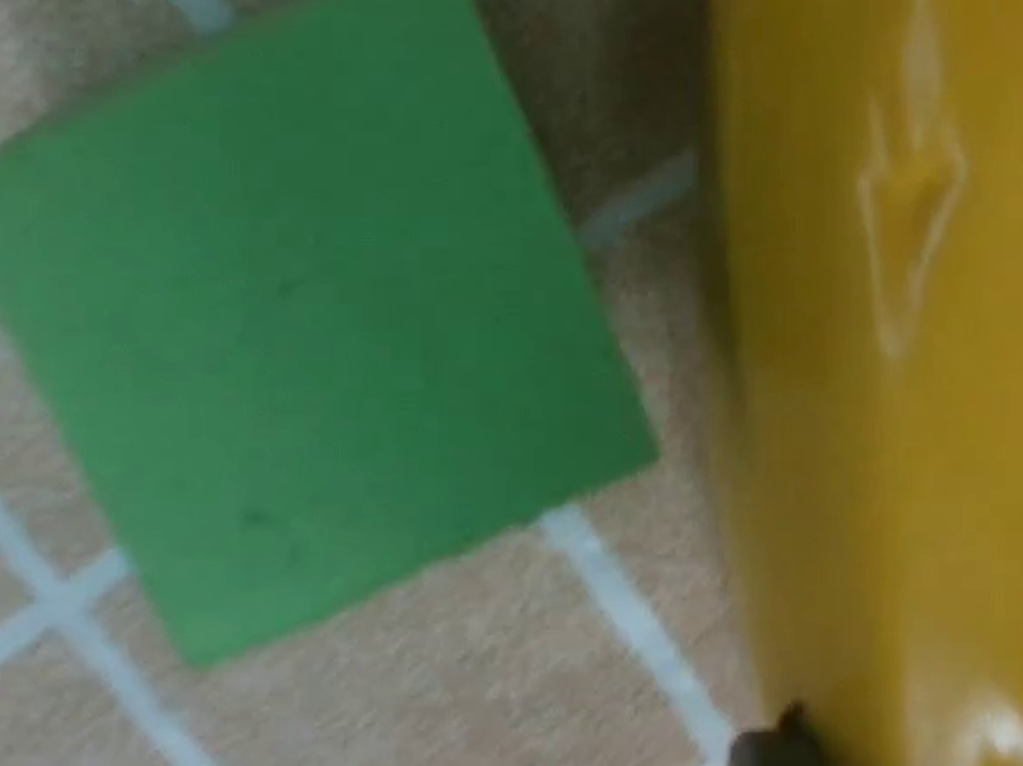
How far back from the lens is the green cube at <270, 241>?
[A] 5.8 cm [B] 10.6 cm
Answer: B
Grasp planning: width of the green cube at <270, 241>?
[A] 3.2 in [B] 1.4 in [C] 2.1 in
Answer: B
